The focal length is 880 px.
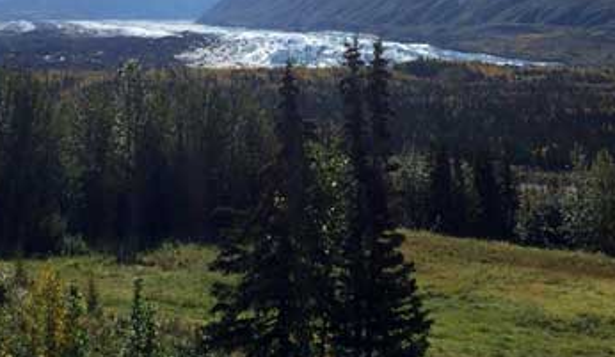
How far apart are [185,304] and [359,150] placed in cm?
3136

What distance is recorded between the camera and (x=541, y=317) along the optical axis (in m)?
61.3

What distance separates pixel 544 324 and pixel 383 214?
35.0 m

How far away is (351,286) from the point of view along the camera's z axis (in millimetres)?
28022

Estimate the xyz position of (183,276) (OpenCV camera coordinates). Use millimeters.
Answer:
(-9551, 7540, 67662)

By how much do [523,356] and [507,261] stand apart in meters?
30.6

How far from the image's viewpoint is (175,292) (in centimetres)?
6018

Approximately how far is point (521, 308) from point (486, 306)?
2.30 meters

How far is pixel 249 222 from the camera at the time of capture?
28.1 m

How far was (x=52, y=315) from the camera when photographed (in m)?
28.5

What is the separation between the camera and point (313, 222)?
27548 millimetres

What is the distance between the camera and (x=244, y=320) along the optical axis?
28.9 meters

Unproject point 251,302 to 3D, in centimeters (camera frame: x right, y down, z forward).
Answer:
(-180, 391, 2795)

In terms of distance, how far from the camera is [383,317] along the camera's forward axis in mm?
27879

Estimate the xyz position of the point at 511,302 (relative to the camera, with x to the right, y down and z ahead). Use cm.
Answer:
(1394, 866, 6496)

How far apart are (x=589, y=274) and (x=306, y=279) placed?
5622 cm

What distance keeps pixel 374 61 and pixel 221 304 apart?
9.62m

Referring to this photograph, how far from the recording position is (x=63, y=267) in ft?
228
